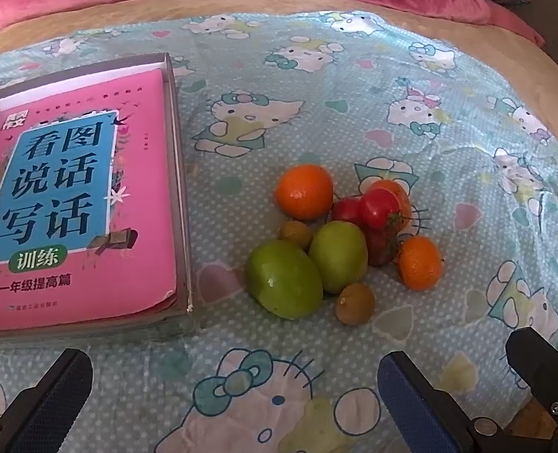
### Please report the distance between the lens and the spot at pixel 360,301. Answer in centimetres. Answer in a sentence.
Along the camera's viewing axis, the spot at pixel 360,301 is 20.7 centimetres out.

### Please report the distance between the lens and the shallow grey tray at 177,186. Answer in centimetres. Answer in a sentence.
Along the camera's viewing axis, the shallow grey tray at 177,186 is 22.8 centimetres out.

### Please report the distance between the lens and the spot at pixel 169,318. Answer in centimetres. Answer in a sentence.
Along the camera's viewing axis, the spot at pixel 169,318 is 16.4 centimetres out.

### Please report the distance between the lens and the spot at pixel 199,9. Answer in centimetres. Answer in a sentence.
Along the camera's viewing axis, the spot at pixel 199,9 is 49.8 centimetres out.

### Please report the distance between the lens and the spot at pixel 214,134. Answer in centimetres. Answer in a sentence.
Along the camera's viewing axis, the spot at pixel 214,134 is 30.3 centimetres out.

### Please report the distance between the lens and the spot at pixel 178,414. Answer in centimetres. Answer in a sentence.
Along the camera's viewing axis, the spot at pixel 178,414 is 16.5 centimetres out.

